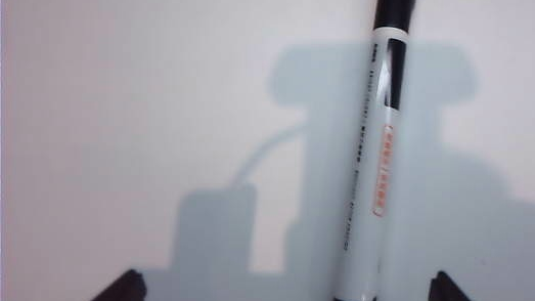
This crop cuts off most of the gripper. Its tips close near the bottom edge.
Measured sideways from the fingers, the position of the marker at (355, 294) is 16 mm to the right.
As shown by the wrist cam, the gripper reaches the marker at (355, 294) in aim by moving down.
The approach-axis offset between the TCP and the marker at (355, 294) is 49 mm.
